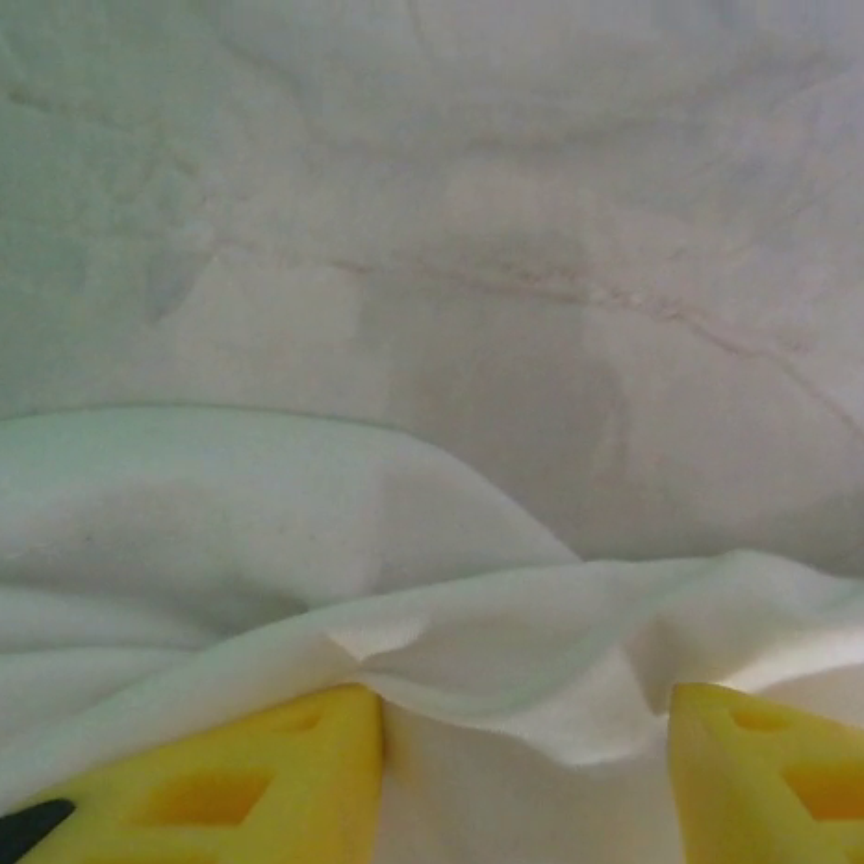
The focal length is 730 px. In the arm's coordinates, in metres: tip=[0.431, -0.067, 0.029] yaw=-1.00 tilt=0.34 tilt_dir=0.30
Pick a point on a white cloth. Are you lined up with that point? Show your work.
White cloth: pixel (156, 573)
Going straight down, the gripper lands at: (525, 721)
Gap right in the image: about -0.047 m
Gap up in the image: about 0.018 m
Image right, in the arm's axes = (cos(yaw), sin(yaw)) = (cos(-1.00), sin(-1.00)) = (0.540, -0.841)
Image up, in the arm's axes = (-sin(yaw), cos(yaw)) = (0.841, 0.540)
Move = gap right * image right + gap up * image up = -0.047 * (0.540, -0.841) + 0.018 * (0.841, 0.540) = (-0.010, 0.049) m
New position = tip + move = (0.431, -0.067) + (-0.010, 0.049) = (0.421, -0.018) m
Length of the move = sqrt((-0.010)^2 + 0.049^2) = 0.050 m
Lined up (within 0.02 m)? 0.050 >= 0.02, so no
